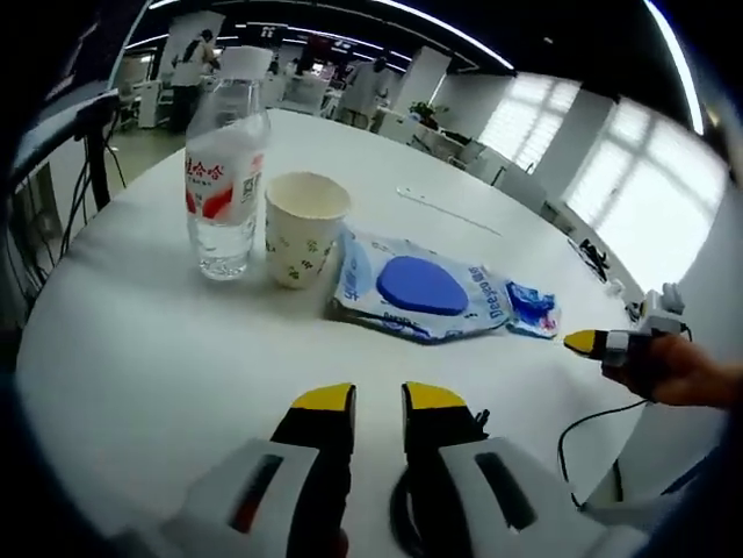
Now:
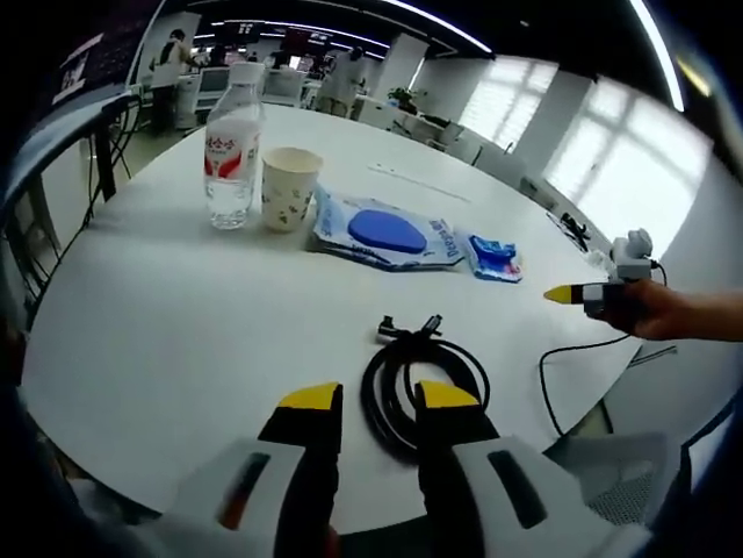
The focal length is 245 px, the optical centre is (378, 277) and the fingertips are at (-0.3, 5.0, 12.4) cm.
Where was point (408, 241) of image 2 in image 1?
[448, 300]
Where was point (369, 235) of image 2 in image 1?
[404, 295]
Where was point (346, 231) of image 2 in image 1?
[375, 290]
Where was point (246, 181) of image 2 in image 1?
[243, 223]
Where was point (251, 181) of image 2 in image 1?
[251, 219]
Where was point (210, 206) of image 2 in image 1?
[198, 250]
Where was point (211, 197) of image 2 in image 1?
[198, 240]
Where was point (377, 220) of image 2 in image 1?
[413, 271]
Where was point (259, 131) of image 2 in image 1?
[261, 152]
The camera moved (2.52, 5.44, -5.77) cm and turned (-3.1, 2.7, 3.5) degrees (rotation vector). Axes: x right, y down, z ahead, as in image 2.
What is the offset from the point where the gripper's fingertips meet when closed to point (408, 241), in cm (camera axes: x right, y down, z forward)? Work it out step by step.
Match in image 1: (448, 300)
Lens distortion: small
Corrected for the turn = (448, 300) rotated by (3.1, -2.7, -3.5) degrees = (436, 283)
Parallax in y = 283 − 241 = 42 px
Pixels from centre = 283 − 277 = 6 px
Depth = (focal length × move down − pixels from centre × move ahead) / parallax = (245 × 5.44 − 6 × (-5.77)) / 42 = (1332.8 − (-34.62)) / 42 = 1367.42 / 42 = 32.6 cm
Right of the camera = (x − centre x) × depth / focal length = (408 − 378) × 32.6 / 245 = 4.0 cm
Down from the camera = (y − centre y) × depth / focal length = (241 − 277) × 32.6 / 245 = -4.8 cm
Offset = (right, down, depth) − fingertips = (4.0, -4.8, 32.6) − (-0.3, 5.0, 12.4) = (4.3, -9.8, 20.2) cm
Between the fingers? no
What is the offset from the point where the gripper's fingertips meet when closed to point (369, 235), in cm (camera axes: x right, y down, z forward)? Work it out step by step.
Match in image 1: (404, 295)
Lens distortion: small
Corrected for the turn = (404, 295) rotated by (3.1, -2.7, -3.5) degrees = (393, 280)
Parallax in y = 280 − 235 = 45 px
Pixels from centre = 280 − 277 = 3 px
Depth = (focal length × move down − pixels from centre × move ahead) / parallax = (245 × 5.44 − 3 × (-5.77)) / 45 = (1332.8 − (-17.31)) / 45 = 1350.11 / 45 = 30.0 cm
Right of the camera = (x − centre x) × depth / focal length = (369 − 378) × 30.0 / 245 = -1.1 cm
Down from the camera = (y − centre y) × depth / focal length = (235 − 277) × 30.0 / 245 = -5.1 cm
Offset = (right, down, depth) − fingertips = (-1.1, -5.1, 30.0) − (-0.3, 5.0, 12.4) = (-0.8, -10.1, 17.6) cm
Between the fingers? no
